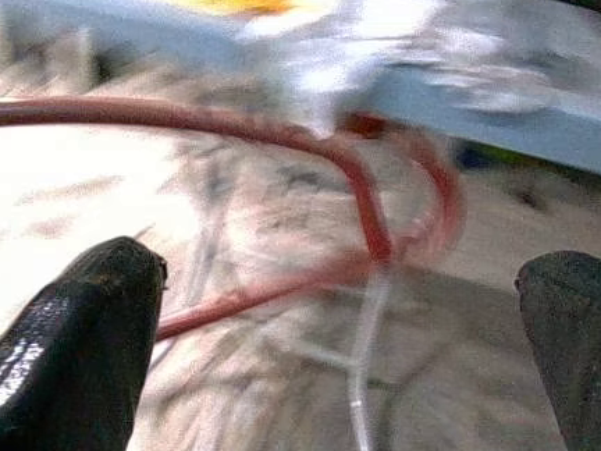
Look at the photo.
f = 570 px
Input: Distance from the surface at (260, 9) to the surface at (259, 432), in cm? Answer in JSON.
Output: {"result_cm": 77.5}
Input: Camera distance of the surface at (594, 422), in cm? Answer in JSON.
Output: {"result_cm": 7.9}
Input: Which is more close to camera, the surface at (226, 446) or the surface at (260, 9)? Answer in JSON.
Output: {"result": "surface at (260, 9)"}
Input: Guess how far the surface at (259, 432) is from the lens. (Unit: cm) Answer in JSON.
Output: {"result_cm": 105.1}
